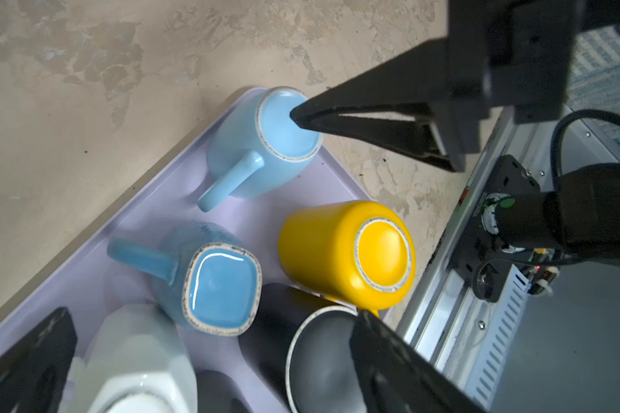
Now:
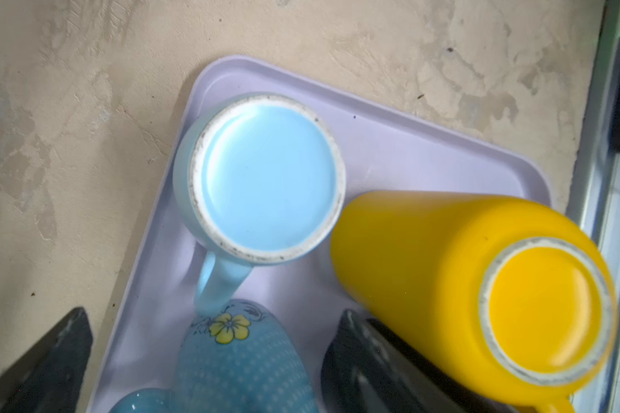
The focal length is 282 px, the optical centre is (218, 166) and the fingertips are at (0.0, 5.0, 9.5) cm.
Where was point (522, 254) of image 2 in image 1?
[372, 224]
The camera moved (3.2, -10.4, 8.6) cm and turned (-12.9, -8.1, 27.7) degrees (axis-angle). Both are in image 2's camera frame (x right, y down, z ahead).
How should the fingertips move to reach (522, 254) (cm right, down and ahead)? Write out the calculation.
Match in image 1: (372, 224)
Lens distortion: small
Without the rotation = (372, 224) rotated by (12.9, 8.1, -27.7) degrees = (424, 68)
Parallax in y = 68 − 254 = -186 px
Pixels from centre = 68 − 166 = -98 px
Depth = (focal length × move down − pixels from centre × move ahead) / parallax = (282 × (-10.4) − (-98) × 8.6) / (-186) = (-2932.8 − (-842.8)) / (-186) = -2090 / (-186) = 11.2 cm
Right of the camera ≈ 12.1 cm
Down from the camera ≈ 3.3 cm
Offset = (right, down, depth) − fingertips = (12.1, 3.3, 11.2) − (0.0, 5.0, 9.5) = (12.1, -1.7, 1.7) cm
Between the fingers? no
